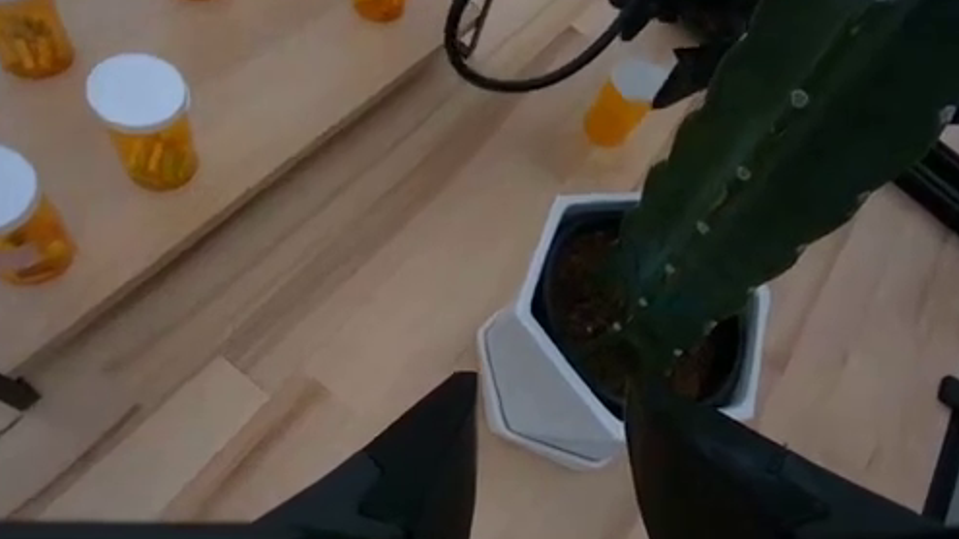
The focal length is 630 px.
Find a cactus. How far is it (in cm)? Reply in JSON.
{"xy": [892, 16], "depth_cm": 15.3}
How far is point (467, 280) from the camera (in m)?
0.449
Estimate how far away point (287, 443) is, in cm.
37.3
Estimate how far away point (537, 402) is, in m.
0.342
